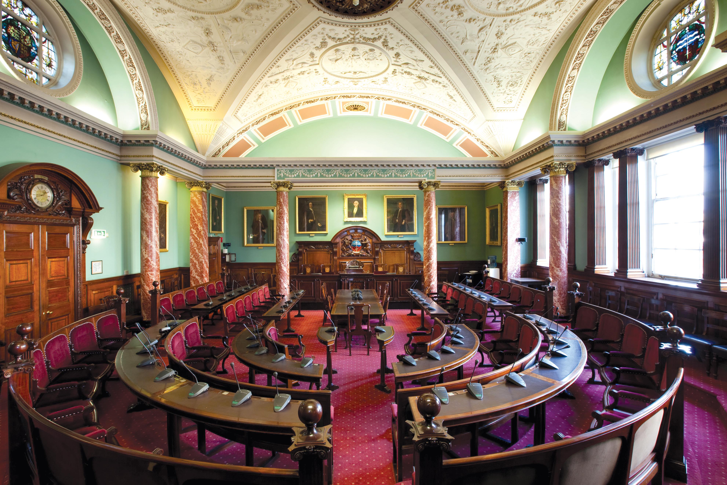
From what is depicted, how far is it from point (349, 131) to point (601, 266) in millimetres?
9765

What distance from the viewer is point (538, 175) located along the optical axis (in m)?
11.9

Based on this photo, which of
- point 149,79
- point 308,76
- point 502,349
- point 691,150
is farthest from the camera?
point 308,76

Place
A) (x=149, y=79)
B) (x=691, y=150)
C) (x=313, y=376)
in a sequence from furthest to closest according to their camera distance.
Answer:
(x=149, y=79) > (x=691, y=150) > (x=313, y=376)

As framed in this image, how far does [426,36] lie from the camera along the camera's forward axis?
8.76 m

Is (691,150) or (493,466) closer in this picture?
(493,466)

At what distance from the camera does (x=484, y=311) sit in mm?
6812

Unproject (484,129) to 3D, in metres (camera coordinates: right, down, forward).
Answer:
(4.42, -4.11, 11.68)

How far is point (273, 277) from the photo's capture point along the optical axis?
15273 millimetres

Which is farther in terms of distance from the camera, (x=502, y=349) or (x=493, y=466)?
(x=502, y=349)

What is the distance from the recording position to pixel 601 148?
8.70 meters

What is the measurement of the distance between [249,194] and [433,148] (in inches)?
346

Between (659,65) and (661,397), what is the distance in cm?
889

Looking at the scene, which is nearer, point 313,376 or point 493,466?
point 493,466

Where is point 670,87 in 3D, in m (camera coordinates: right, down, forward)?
(6.74, -3.40, 7.04)

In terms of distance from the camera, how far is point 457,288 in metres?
9.73

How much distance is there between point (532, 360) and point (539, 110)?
8.80m

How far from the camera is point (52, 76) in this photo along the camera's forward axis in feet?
23.4

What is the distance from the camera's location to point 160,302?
739cm

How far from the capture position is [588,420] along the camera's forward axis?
4191 millimetres

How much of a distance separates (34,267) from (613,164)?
14.5 metres

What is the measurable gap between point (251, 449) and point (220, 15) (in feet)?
30.0

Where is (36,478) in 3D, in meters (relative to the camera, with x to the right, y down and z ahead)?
(-2.33, 1.68, 2.28)
